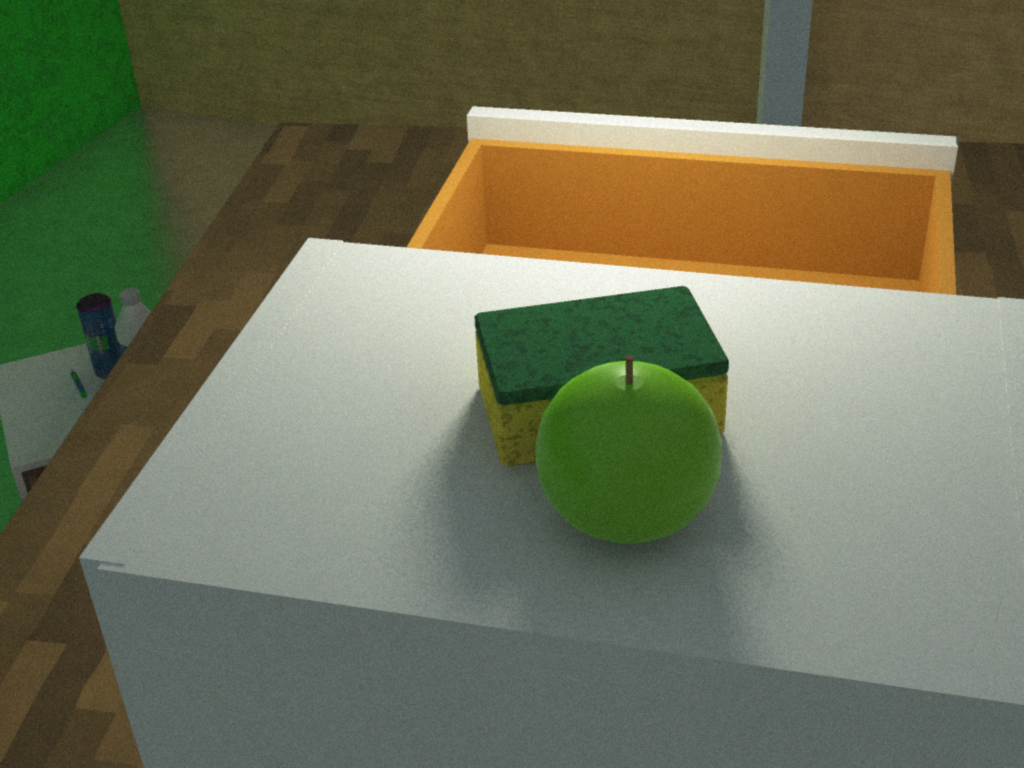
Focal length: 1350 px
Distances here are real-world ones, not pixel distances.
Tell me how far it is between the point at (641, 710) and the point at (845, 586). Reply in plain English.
distance from the point at (641, 710) to the point at (845, 586) is roughly 7.8 cm
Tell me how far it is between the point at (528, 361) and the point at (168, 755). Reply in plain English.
distance from the point at (528, 361) to the point at (168, 755) is roughly 20.7 cm
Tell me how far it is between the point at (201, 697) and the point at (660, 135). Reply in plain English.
distance from the point at (201, 697) to the point at (660, 135) is roughly 43.6 cm
